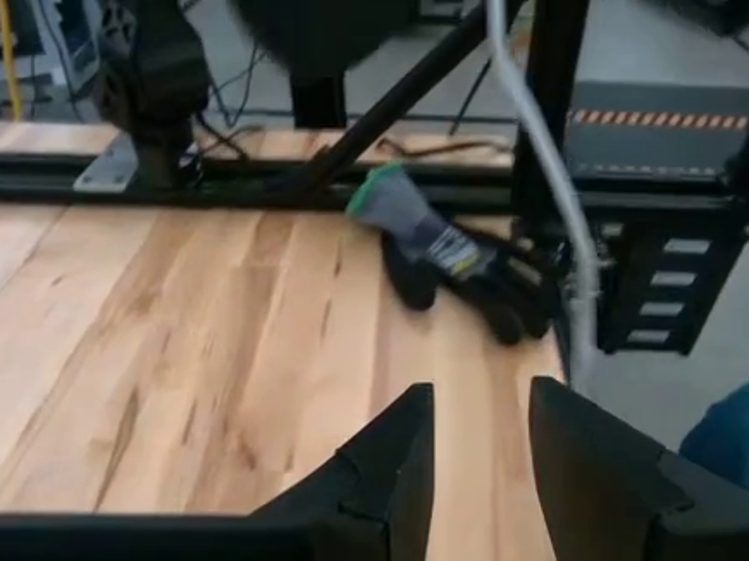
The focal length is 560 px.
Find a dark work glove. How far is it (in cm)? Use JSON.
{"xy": [503, 284], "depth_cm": 45.9}
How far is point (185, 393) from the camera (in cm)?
38.4
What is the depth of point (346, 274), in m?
0.486
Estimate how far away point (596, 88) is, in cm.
266.2
